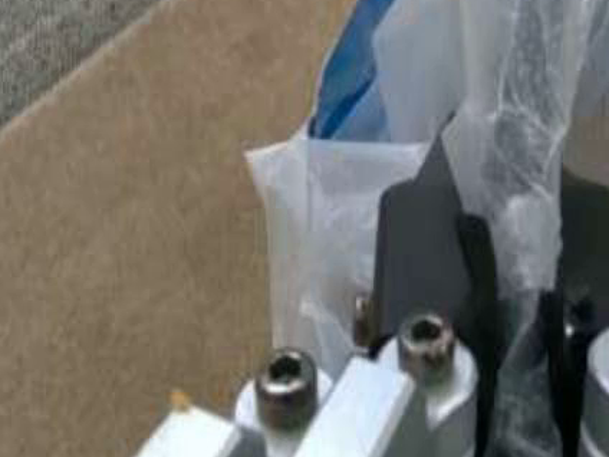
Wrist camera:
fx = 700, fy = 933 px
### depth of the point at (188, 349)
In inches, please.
Around 19.5 inches

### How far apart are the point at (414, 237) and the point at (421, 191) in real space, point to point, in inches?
Around 0.4 inches

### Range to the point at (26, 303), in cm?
Around 49.2 centimetres

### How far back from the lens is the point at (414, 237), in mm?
Around 115 millimetres

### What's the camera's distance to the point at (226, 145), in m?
Around 0.556 metres

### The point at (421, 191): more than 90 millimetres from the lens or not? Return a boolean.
True

